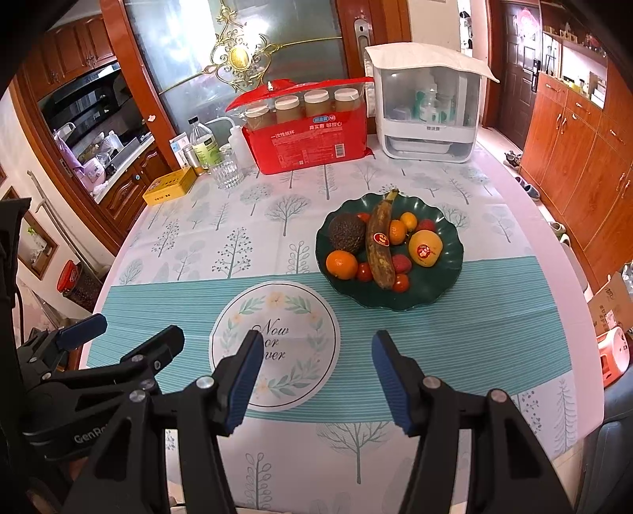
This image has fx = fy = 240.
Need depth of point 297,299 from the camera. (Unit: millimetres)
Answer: Point 297,299 sits about 371mm away.
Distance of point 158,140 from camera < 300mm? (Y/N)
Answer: N
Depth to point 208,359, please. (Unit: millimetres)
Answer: Roughly 334mm.
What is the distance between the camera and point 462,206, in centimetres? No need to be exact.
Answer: Around 42cm.
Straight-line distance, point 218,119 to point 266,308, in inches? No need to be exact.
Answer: Estimated: 21in.
